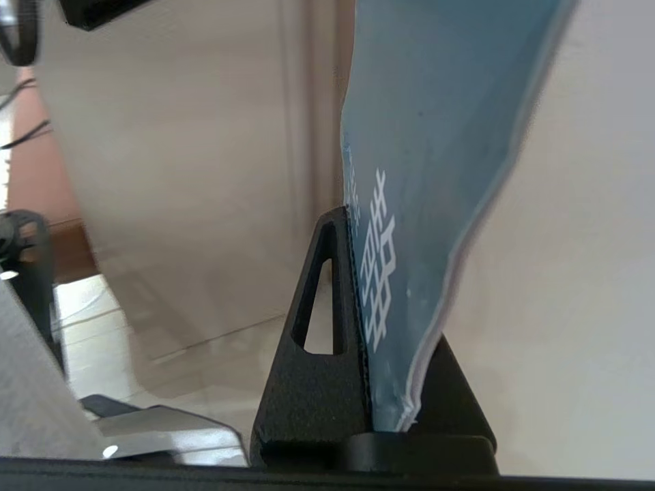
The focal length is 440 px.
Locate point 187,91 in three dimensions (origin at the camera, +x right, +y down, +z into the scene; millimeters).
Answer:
(-215, -236, 663)

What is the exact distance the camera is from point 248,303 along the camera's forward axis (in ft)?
3.472

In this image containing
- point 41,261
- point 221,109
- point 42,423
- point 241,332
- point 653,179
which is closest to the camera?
point 653,179

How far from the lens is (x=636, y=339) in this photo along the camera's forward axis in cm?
28.6

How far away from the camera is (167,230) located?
0.811m

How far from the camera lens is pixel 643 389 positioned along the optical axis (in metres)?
0.296

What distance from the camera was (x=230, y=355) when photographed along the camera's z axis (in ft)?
3.411

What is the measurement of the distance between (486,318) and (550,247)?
11.9cm

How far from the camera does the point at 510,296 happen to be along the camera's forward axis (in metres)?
0.381

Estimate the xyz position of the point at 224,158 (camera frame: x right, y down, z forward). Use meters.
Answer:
(-0.184, -0.154, 0.770)

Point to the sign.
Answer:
(437, 157)

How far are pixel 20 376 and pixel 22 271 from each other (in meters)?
0.223

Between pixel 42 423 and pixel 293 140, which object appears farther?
pixel 293 140

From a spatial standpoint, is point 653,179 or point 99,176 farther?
point 99,176

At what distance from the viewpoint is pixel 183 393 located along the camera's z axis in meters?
0.991

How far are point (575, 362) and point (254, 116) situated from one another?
0.599m

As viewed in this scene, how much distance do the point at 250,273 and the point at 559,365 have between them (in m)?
0.730

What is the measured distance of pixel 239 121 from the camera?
73.8cm
